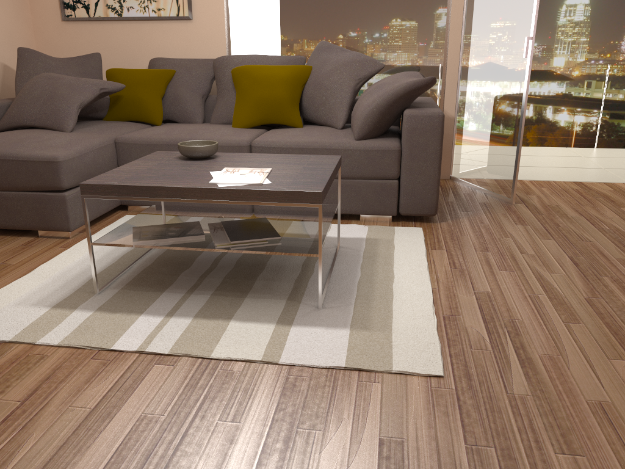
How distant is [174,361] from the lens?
2073 mm

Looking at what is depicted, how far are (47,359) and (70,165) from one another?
163cm

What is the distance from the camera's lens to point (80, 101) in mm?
3914

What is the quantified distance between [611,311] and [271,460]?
176cm

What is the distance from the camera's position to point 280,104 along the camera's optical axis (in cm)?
412

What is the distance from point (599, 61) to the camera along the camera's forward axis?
775 centimetres

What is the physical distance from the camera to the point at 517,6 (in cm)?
393

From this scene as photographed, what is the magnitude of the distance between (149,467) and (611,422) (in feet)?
4.70

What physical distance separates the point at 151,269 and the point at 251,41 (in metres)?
2.82

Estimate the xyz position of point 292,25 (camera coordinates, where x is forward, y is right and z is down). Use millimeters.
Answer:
(4840, -177, -1869)

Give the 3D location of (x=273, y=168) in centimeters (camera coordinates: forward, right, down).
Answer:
(274, -20, -33)

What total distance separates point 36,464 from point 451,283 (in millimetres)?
1977

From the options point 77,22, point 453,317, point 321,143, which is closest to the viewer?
point 453,317

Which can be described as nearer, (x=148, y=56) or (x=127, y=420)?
(x=127, y=420)

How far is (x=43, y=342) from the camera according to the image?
2189 millimetres

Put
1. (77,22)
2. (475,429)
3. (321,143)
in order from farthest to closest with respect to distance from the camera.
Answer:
(77,22), (321,143), (475,429)

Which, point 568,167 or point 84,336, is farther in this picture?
point 568,167

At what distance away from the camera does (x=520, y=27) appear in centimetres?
393

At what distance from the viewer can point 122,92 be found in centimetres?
447

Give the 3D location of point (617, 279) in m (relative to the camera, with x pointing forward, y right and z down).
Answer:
(2.81, 1.58, 0.24)

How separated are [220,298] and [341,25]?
3.15 m

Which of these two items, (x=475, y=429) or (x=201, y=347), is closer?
(x=475, y=429)

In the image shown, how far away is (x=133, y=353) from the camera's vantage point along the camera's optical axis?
2.13 meters
